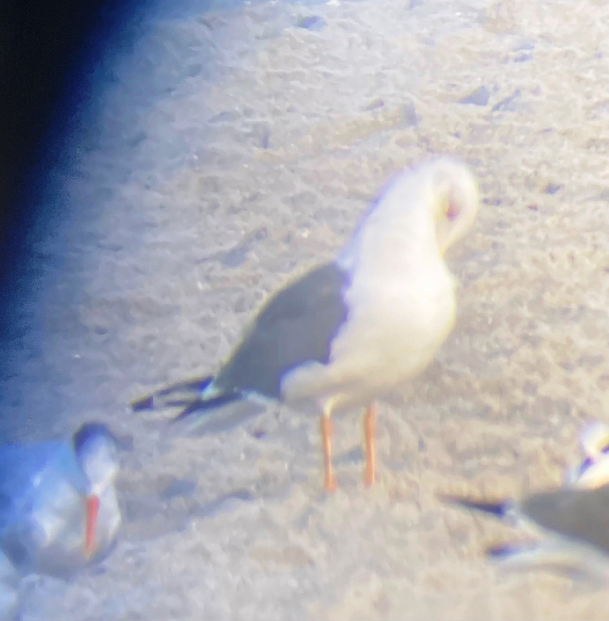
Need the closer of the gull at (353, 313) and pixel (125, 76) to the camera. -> The gull at (353, 313)
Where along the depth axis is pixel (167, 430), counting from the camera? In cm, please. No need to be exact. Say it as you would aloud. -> One hundred forty-four centimetres
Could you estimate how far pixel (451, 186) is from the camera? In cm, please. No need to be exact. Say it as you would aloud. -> One hundred forty-two centimetres
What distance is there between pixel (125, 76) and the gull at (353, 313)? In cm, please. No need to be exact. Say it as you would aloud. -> Fifty-seven centimetres
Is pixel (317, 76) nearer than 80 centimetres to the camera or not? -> No
